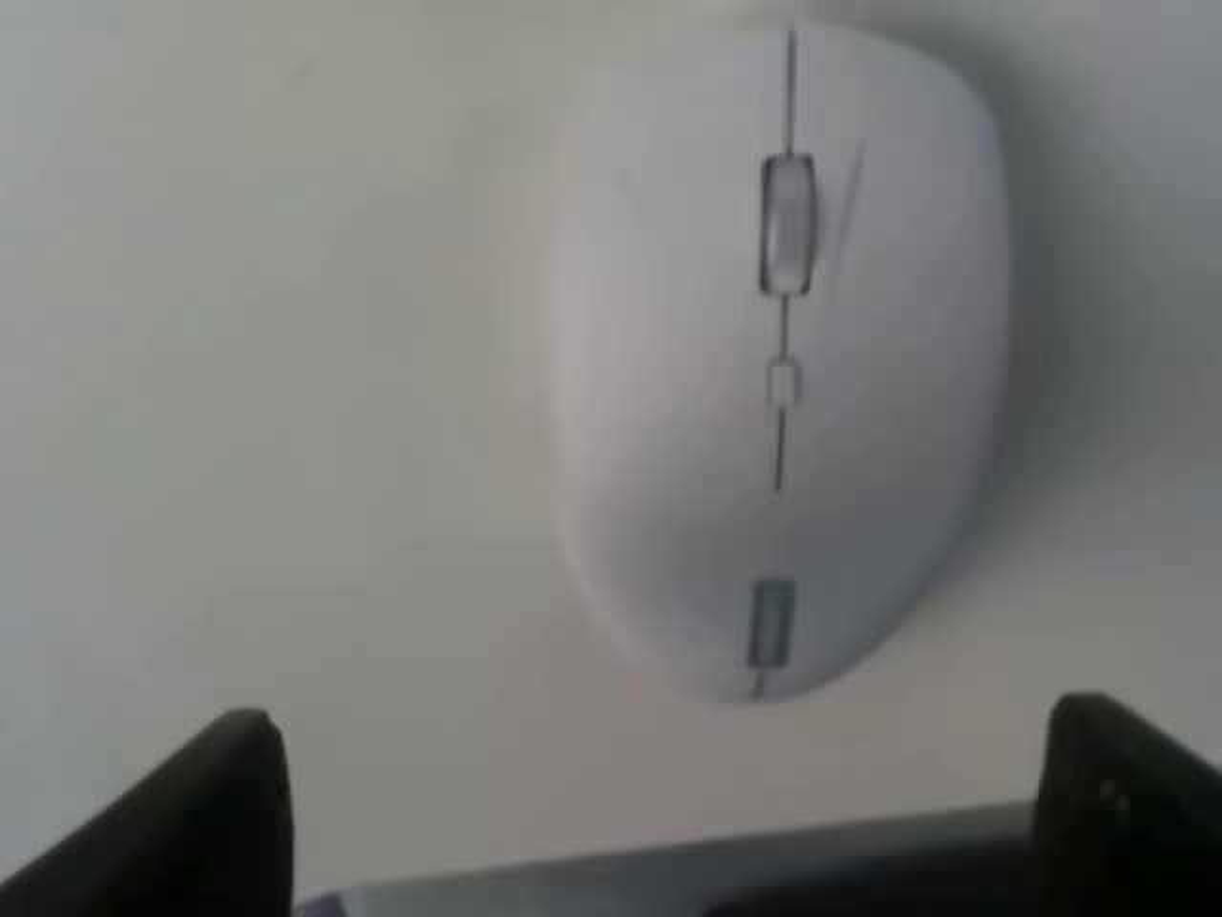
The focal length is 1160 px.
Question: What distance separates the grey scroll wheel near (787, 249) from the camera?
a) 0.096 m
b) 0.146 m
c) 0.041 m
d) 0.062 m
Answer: b

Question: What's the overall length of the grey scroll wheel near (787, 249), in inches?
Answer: 0.7 in.

